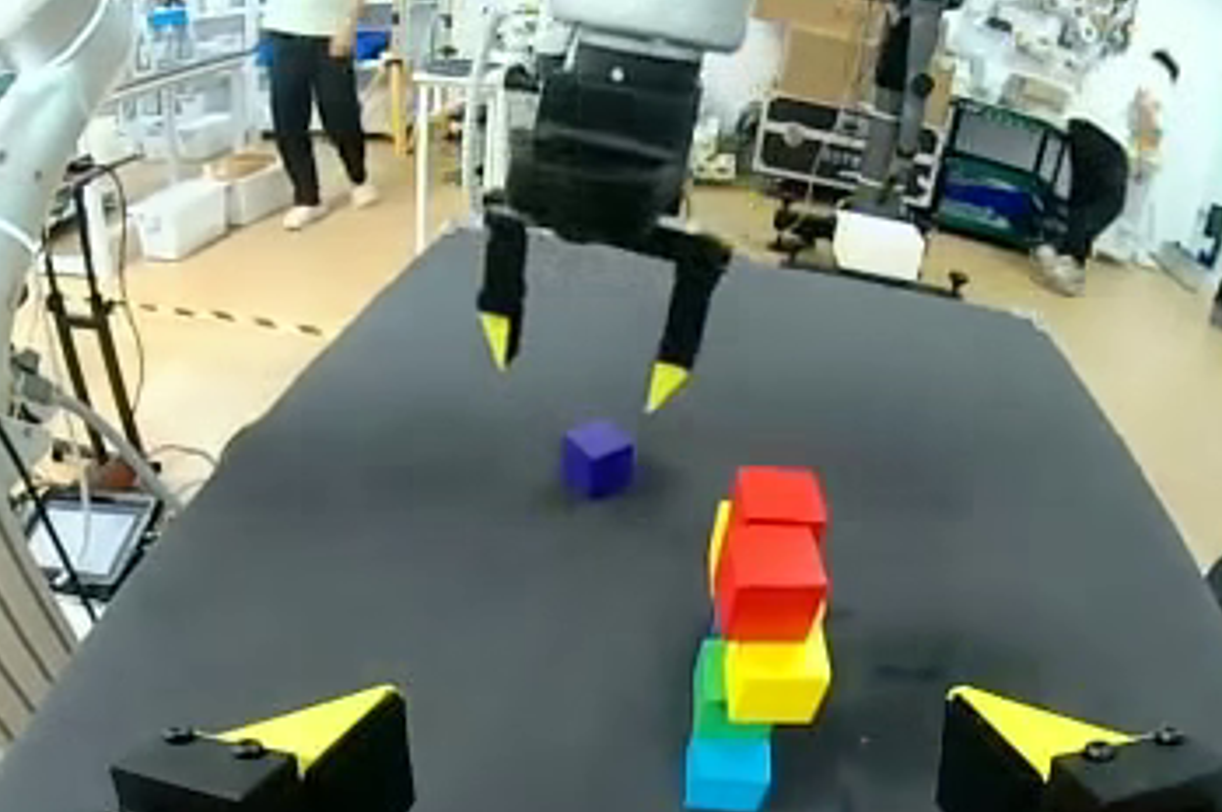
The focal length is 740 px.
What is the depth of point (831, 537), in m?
0.435
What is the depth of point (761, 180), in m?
3.876
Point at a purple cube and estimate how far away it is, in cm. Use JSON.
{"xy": [596, 449], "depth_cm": 42.6}
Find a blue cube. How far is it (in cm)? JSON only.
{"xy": [730, 771], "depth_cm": 26.7}
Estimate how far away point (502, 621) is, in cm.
34.8
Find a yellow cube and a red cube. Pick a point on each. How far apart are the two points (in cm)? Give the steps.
Yellow cube: at (775, 677), depth ~ 23.9 cm
Red cube: at (768, 568), depth ~ 23.6 cm
Offset across the image ~ 3.8 cm
Depth offset = 23.9 - 23.6 = 0.3 cm
Distance = sqrt(offset across the image**2 + depth offset**2) = sqrt(3.8**2 + 0.3**2) = 3.8 cm
